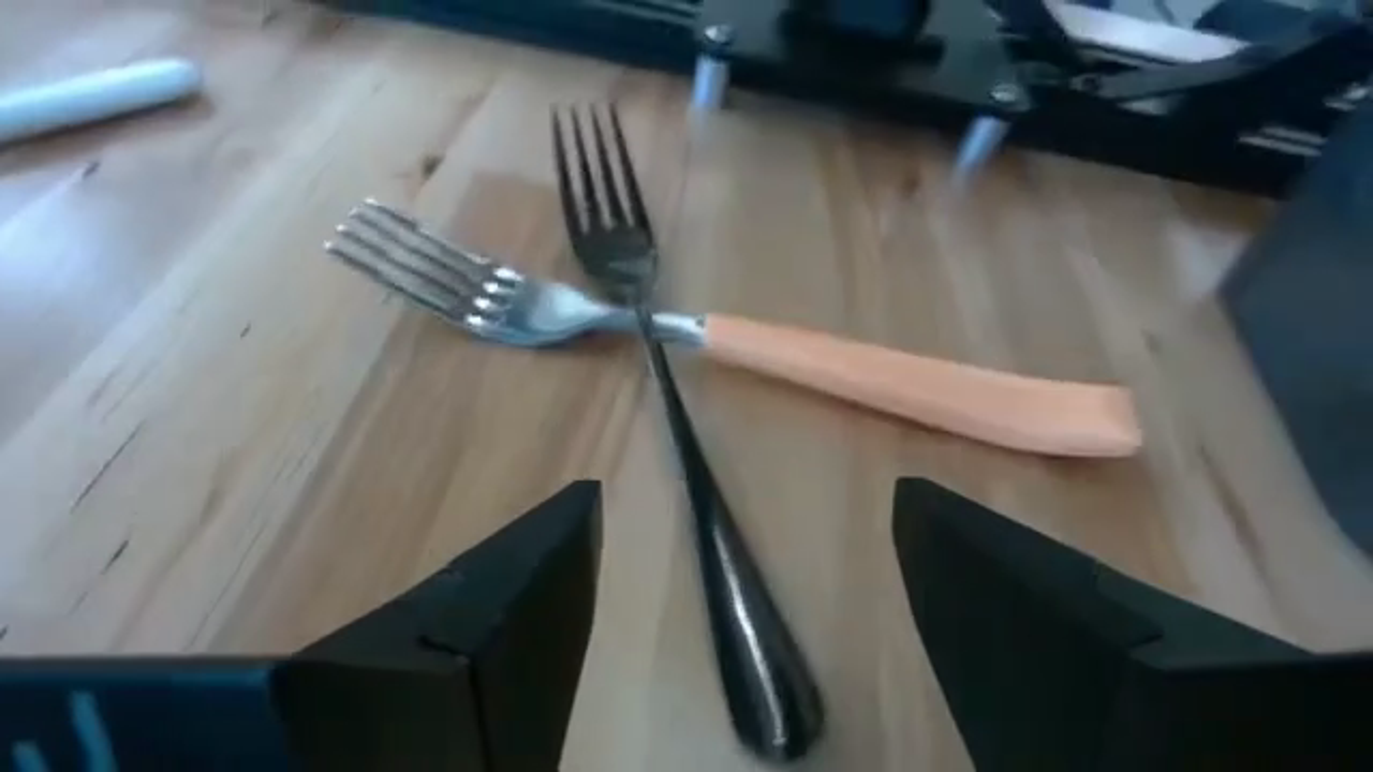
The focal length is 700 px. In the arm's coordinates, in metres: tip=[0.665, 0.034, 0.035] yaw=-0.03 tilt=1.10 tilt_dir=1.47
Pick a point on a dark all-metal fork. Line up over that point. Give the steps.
Dark all-metal fork: pixel (691, 466)
Where the gripper would land: (722, 603)
Error right in the picture ≈ -0.007 m
Error up in the picture ≈ 0.030 m
Picture right, in the arm's axes = (cos(yaw), sin(yaw)) = (cos(-0.03), sin(-0.03)) = (1.000, -0.030)
Picture up, in the arm's axes = (-sin(yaw), cos(yaw)) = (0.030, 1.000)
Move = error right * picture right + error up * picture up = -0.007 * (1.000, -0.030) + 0.030 * (0.030, 1.000) = (-0.006, 0.030) m
Target = tip + move = (0.665, 0.034) + (-0.006, 0.030) = (0.659, 0.064) m
Length of the move = sqrt((-0.006)^2 + 0.030^2) = 0.031 m
Lined up before moving (within 0.02 m)? 0.031 >= 0.02, so no
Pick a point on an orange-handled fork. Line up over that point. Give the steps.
Orange-handled fork: pixel (912, 391)
Where the gripper would land: (722, 603)
Error right in the picture ≈ 0.046 m
Error up in the picture ≈ 0.053 m
Picture right, in the arm's axes = (cos(yaw), sin(yaw)) = (cos(-0.03), sin(-0.03)) = (1.000, -0.030)
Picture up, in the arm's axes = (-sin(yaw), cos(yaw)) = (0.030, 1.000)
Move = error right * picture right + error up * picture up = 0.046 * (1.000, -0.030) + 0.053 * (0.030, 1.000) = (0.048, 0.052) m
Target = tip + move = (0.665, 0.034) + (0.048, 0.052) = (0.713, 0.086) m
Length of the move = sqrt(0.048^2 + 0.052^2) = 0.071 m
Lined up before moving (within 0.02 m)? 0.071 >= 0.02, so no
